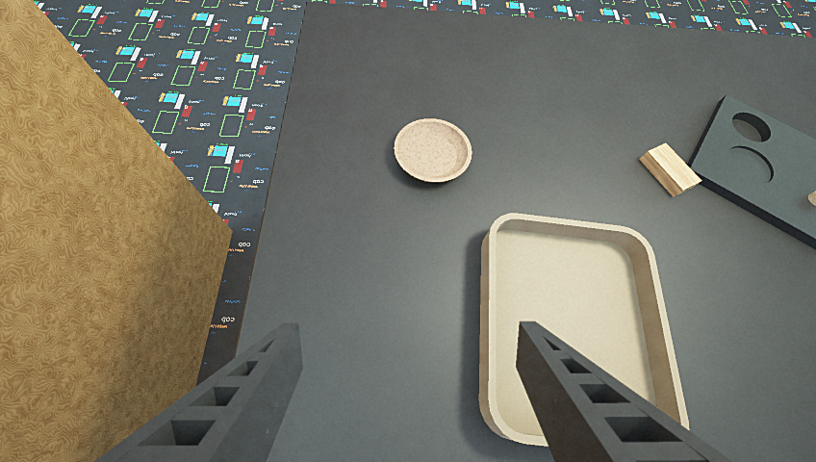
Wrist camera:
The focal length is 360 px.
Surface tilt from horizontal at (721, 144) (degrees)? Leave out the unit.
0

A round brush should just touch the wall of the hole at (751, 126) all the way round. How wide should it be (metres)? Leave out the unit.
0.041

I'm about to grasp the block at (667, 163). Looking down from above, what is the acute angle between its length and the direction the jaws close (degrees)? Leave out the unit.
64

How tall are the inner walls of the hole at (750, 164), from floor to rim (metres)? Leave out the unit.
0.003

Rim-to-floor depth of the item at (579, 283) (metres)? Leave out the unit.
0.022

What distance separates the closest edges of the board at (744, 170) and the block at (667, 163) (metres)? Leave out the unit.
0.004

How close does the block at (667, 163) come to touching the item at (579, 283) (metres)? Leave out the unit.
0.088

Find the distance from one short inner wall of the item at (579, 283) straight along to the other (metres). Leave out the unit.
0.162

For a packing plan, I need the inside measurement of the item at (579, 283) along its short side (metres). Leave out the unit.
0.129

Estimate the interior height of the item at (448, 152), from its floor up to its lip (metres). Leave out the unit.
0.010

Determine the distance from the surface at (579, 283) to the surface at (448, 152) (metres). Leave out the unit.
0.172

